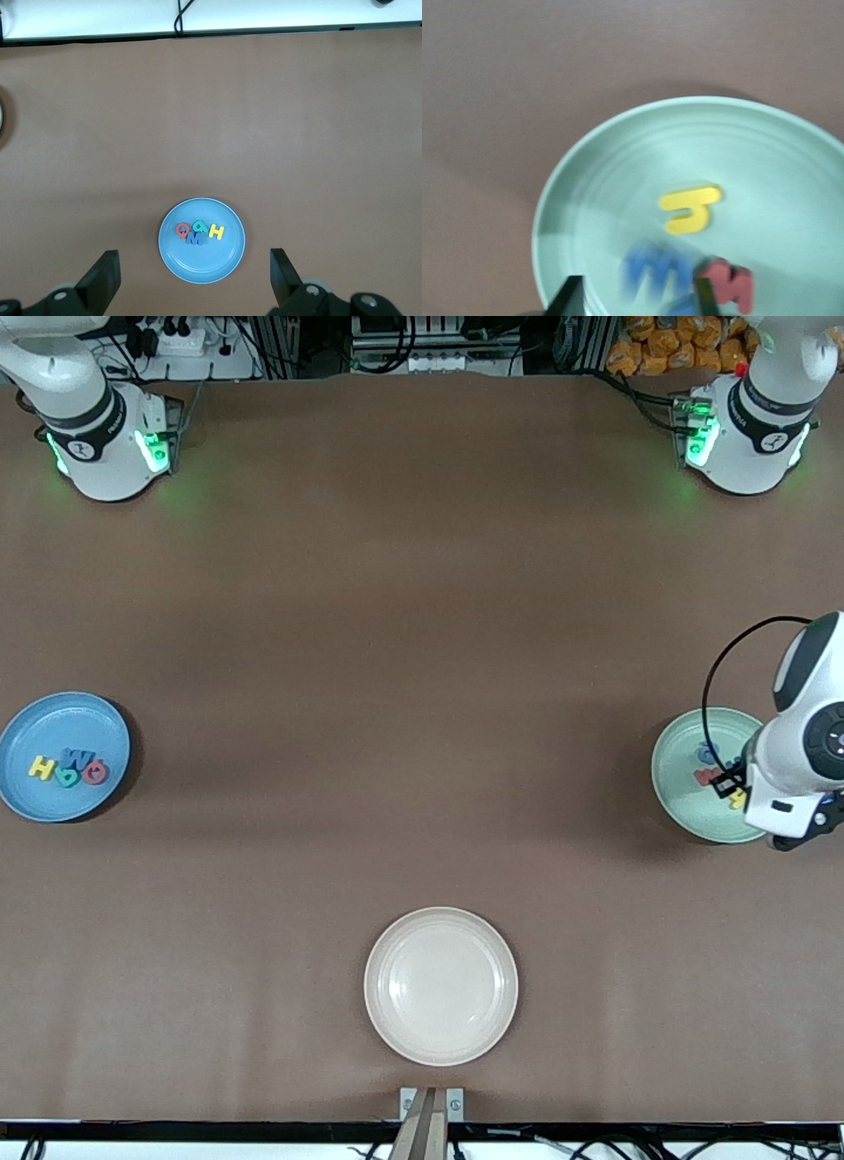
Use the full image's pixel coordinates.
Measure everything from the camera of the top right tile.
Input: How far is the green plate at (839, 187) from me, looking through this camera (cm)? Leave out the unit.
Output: 16.2
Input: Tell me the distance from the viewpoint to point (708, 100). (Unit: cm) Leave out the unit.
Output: 15.7
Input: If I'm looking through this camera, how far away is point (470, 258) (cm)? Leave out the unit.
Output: 26.8
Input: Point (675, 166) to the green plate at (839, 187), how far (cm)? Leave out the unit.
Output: 8.3
